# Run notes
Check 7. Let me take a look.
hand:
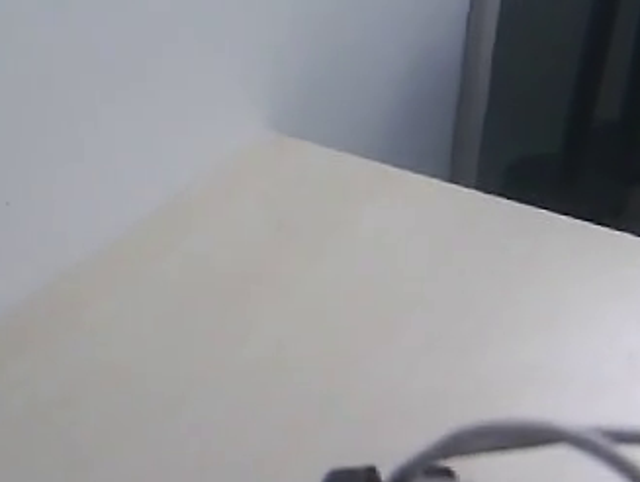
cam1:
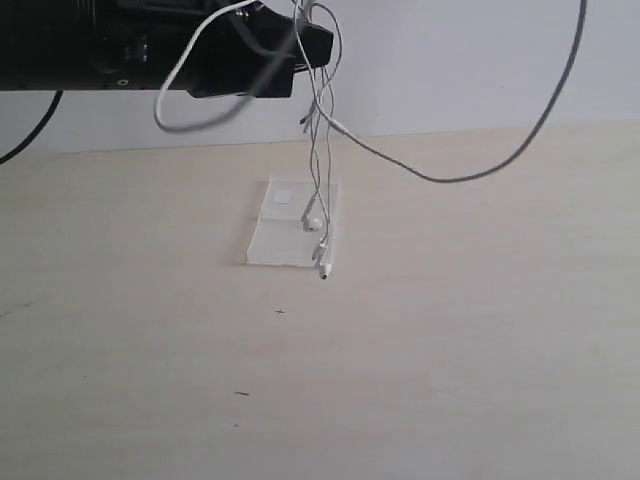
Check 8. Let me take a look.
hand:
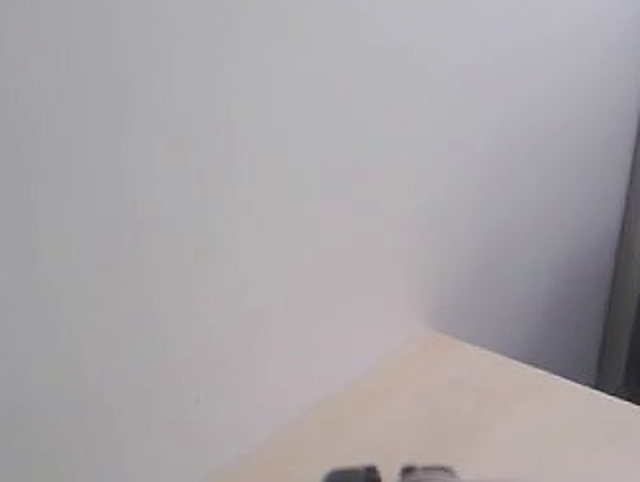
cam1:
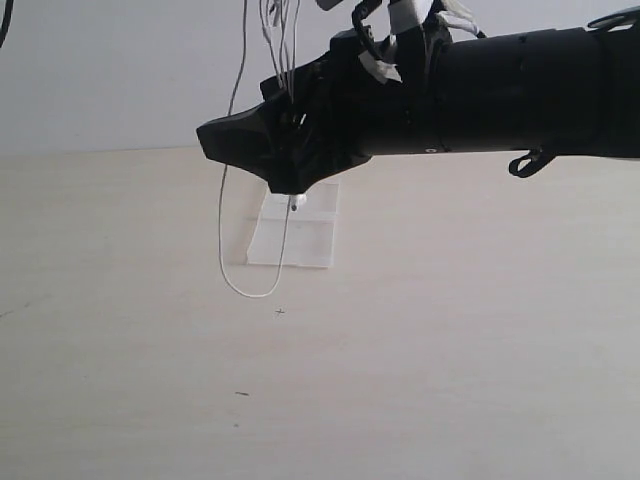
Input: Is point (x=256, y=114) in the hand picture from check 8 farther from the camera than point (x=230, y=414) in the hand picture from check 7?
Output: yes
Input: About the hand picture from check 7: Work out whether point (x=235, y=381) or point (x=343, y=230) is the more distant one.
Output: point (x=343, y=230)
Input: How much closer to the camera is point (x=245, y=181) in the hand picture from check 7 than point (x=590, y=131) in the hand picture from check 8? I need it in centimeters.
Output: 36.9
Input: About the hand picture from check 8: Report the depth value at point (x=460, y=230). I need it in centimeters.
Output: 102.7
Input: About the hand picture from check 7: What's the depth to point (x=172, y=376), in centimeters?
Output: 64.4
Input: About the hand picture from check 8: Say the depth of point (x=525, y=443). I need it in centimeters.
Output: 82.9
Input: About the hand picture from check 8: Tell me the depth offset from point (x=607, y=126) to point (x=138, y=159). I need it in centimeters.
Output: -67.7
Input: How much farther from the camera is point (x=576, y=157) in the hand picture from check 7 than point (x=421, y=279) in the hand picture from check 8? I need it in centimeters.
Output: 146.0
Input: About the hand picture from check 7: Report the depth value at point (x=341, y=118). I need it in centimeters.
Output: 112.8
